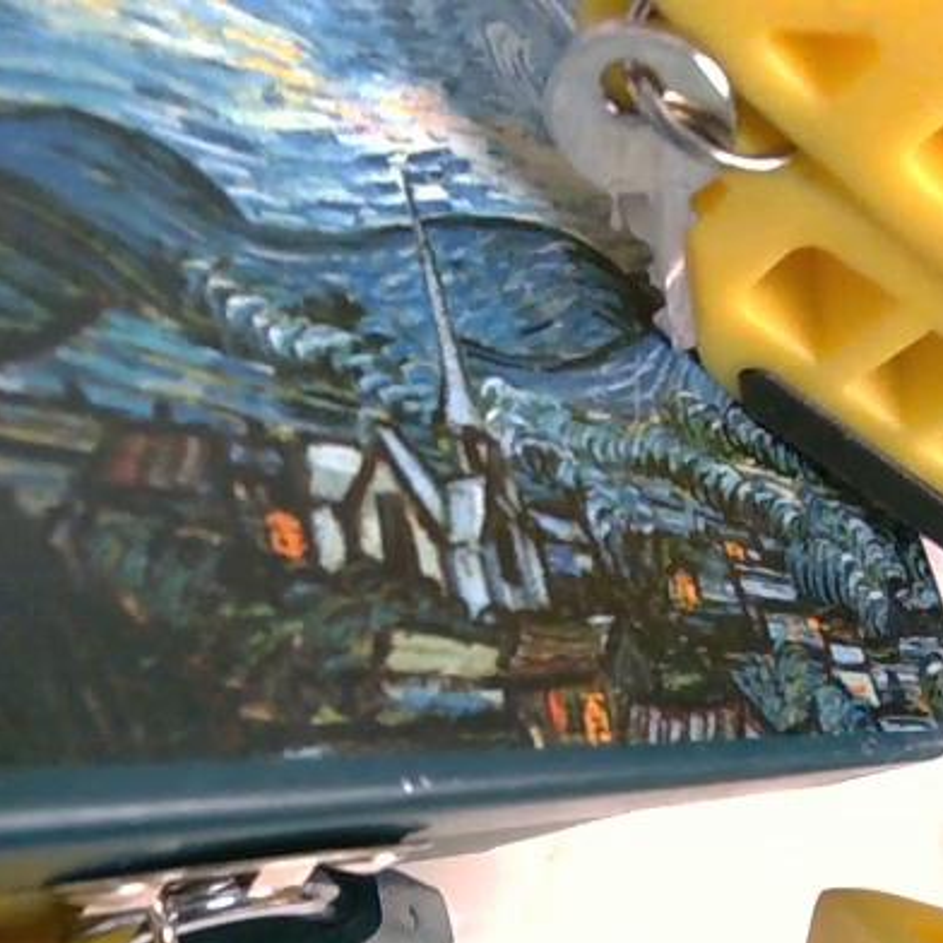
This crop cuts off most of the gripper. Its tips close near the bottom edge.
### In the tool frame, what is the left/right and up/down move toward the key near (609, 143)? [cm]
0.9 to the right; 7.1 up

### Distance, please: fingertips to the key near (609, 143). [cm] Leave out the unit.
7.2

